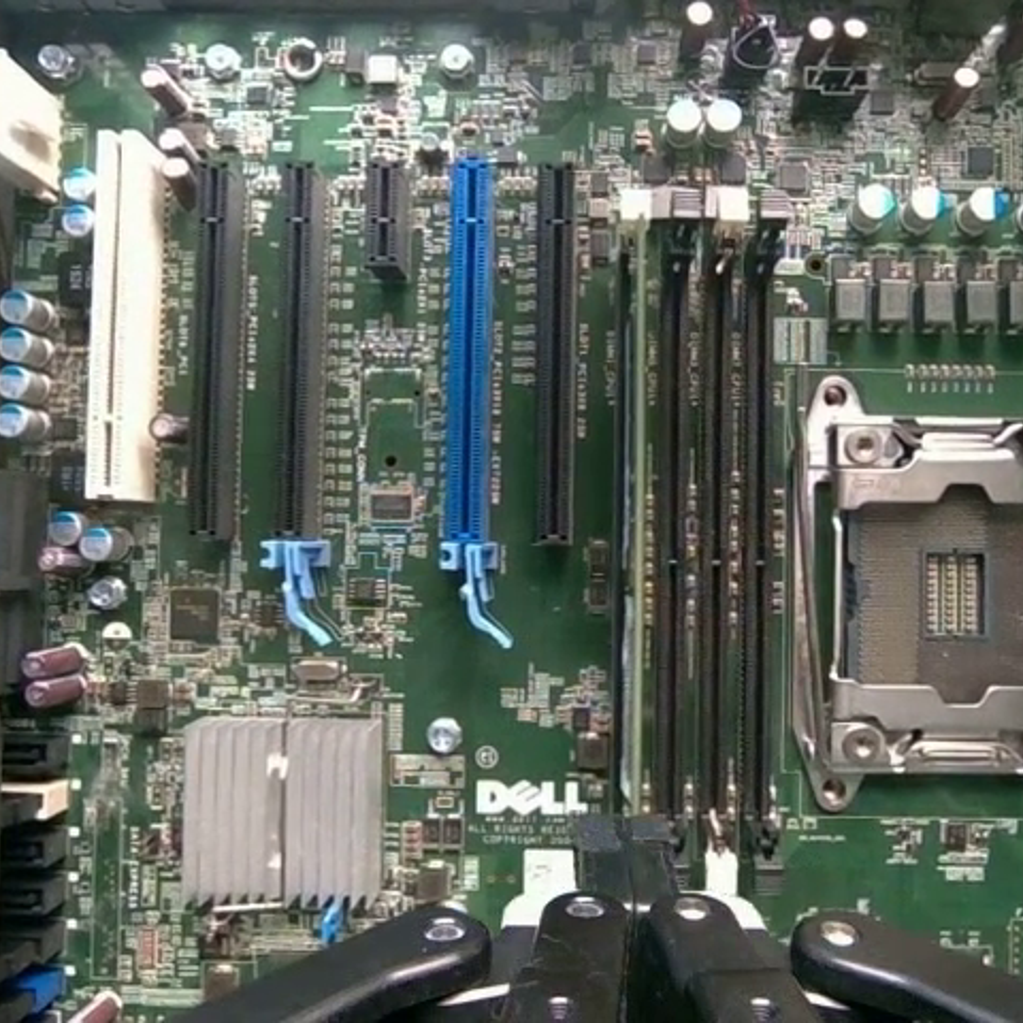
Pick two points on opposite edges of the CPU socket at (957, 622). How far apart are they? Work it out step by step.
True size ≈ 8.4 cm
Edges: (957, 418), (957, 772)
Apparent size = 772 - 418 = 354 px
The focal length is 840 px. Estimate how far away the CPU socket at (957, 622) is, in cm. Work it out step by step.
Depth = focal length × true size / apparent size = 840 × 8.4 / 354 = 19.9 cm
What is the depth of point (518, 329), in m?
0.21
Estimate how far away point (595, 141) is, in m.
0.21
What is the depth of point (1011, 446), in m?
0.20
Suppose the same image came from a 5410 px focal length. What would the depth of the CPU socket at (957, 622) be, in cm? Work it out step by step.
Depth = focal length × true size / apparent size = 5410 × 8.4 / 354 = 128.4 cm
